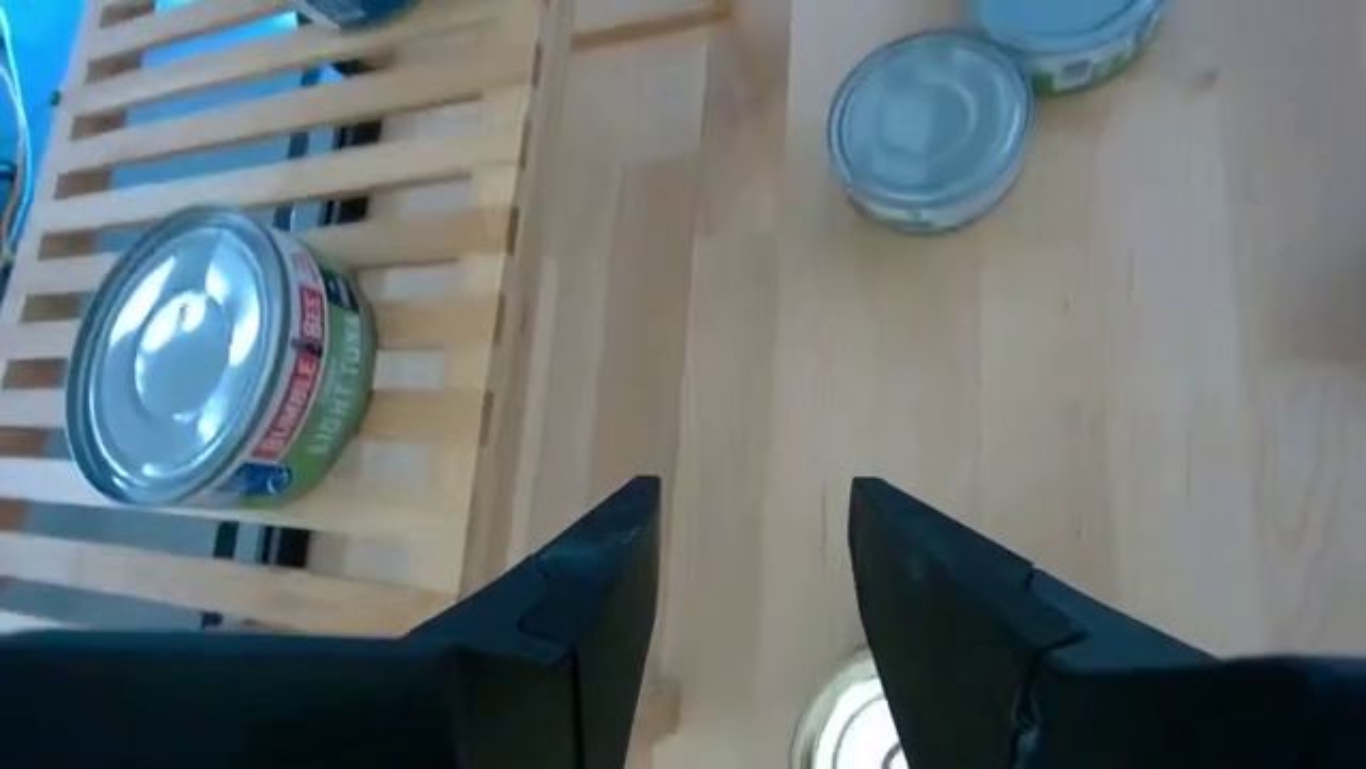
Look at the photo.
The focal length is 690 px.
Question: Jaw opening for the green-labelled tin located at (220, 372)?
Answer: about 9.2 centimeters

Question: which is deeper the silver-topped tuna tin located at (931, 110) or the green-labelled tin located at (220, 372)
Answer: the silver-topped tuna tin

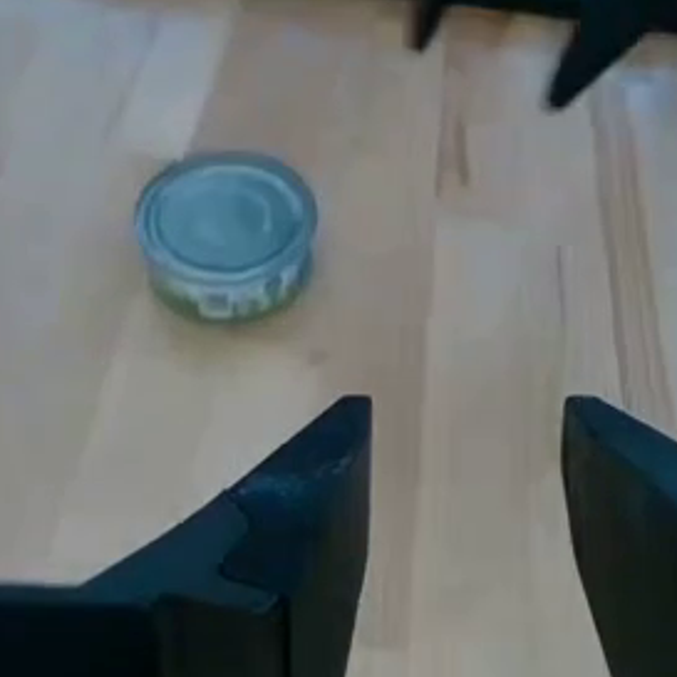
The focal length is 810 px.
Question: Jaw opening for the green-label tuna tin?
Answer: about 8.0 centimeters

